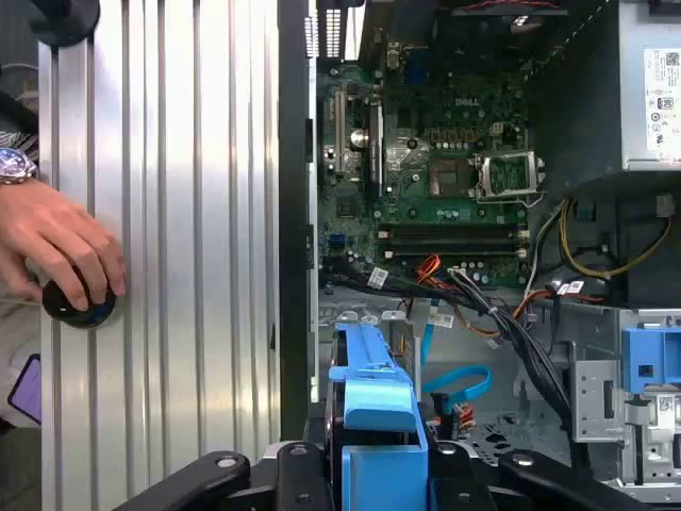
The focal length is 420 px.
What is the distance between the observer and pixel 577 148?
377 millimetres

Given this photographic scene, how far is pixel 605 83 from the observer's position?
338 mm

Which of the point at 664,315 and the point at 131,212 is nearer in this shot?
the point at 664,315

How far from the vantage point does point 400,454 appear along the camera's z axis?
104mm

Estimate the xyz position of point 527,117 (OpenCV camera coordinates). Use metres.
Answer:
(0.210, -0.158, 0.464)

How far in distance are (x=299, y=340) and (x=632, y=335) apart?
24.0 cm

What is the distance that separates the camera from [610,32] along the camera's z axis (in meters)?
0.33

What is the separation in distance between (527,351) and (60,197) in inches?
18.63

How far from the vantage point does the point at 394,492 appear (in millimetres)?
102

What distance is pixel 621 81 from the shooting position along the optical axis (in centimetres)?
32.1

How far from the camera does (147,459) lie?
0.47 metres

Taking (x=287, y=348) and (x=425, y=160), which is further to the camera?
(x=425, y=160)

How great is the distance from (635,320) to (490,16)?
0.897 ft

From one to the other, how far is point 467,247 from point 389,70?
21.0 cm

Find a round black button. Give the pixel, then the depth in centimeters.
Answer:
[66, 310], 41.8 centimeters

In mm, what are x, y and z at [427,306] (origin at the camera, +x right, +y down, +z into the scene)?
(98, 50, 463)

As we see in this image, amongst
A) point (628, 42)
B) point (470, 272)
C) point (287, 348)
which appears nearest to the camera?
point (287, 348)

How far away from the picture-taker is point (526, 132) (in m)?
0.46
